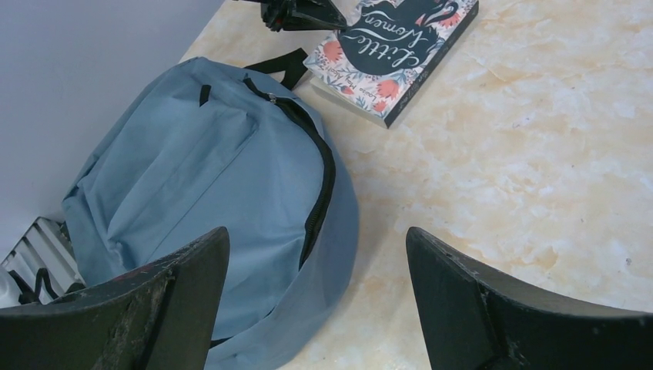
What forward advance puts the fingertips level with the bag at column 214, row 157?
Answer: 8 in
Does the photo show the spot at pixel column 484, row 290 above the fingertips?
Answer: No
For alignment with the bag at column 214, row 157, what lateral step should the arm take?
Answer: Left: 5 in
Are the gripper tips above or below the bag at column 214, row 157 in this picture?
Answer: Below
